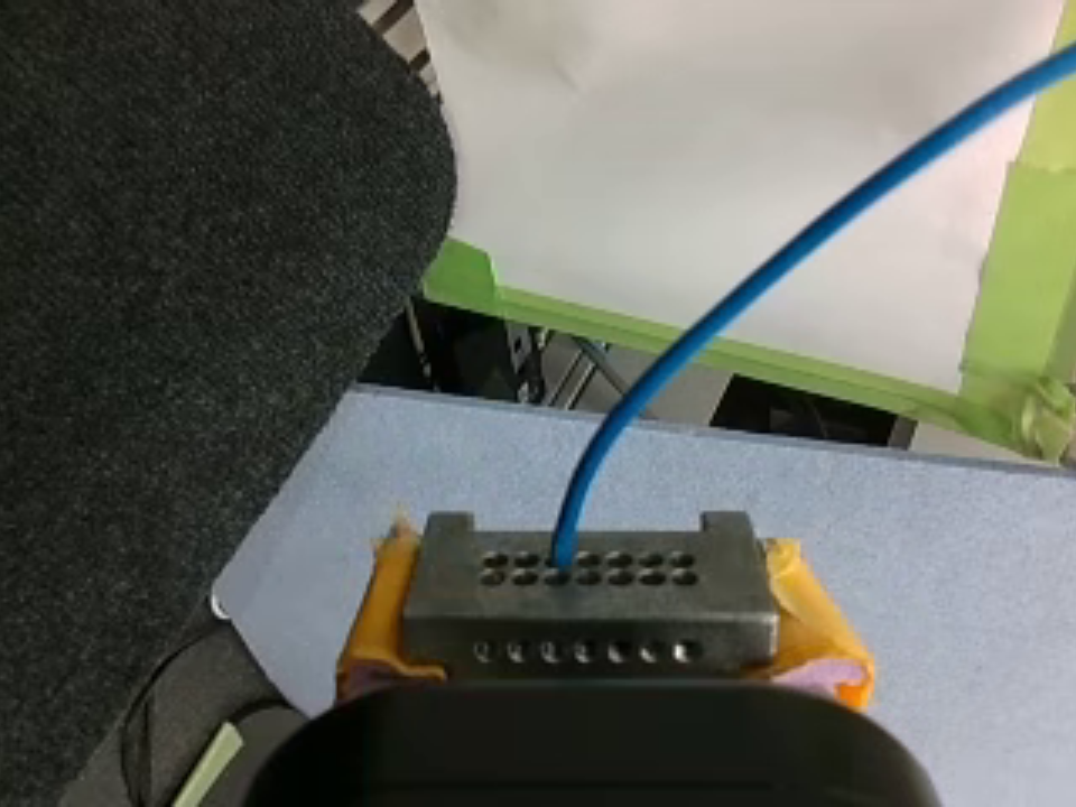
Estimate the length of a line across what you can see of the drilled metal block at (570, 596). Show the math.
Real size: about 4.0 cm
Edges: (408, 596), (771, 596)
Size in pixels = 771 - 408 = 363 px
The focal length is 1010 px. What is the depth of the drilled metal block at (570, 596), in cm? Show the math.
Distance = focal length * real size / size in pixels = 1010 * 4.0 / 363 = 11.1 cm
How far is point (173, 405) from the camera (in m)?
0.392
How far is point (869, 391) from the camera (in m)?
0.474
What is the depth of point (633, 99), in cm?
41.9
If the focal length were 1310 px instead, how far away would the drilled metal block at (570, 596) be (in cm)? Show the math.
Distance = focal length * real size / size in pixels = 1310 * 4.0 / 363 = 14.4 cm
